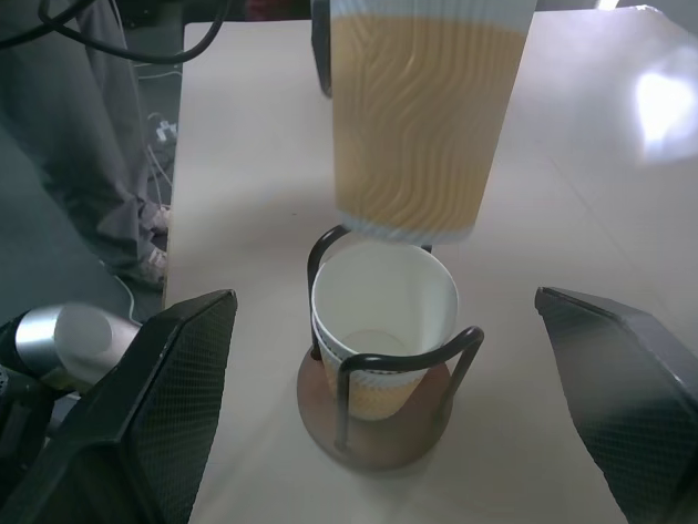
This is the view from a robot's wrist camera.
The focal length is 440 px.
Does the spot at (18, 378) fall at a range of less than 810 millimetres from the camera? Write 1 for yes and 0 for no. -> 1
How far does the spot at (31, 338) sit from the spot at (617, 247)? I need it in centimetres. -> Around 52.8 centimetres, point to point.
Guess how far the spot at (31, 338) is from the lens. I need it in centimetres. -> Looks like 38.3 centimetres.
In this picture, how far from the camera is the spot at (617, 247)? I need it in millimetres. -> Somewhere near 387 millimetres.
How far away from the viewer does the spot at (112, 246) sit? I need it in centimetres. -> I'd estimate 105.3 centimetres.
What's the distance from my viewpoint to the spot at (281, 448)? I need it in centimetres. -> It's 26.7 centimetres away.
